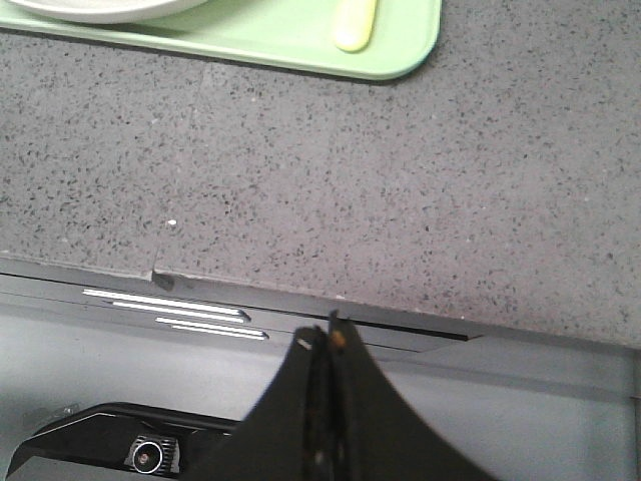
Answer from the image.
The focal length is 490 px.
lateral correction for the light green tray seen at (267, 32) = Left
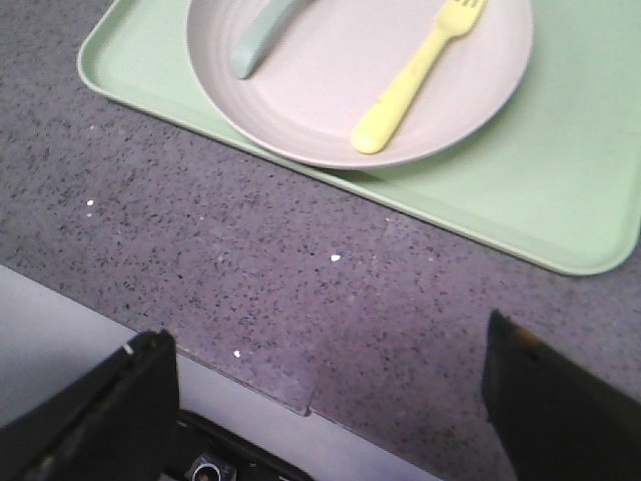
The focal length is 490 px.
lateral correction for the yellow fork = Right
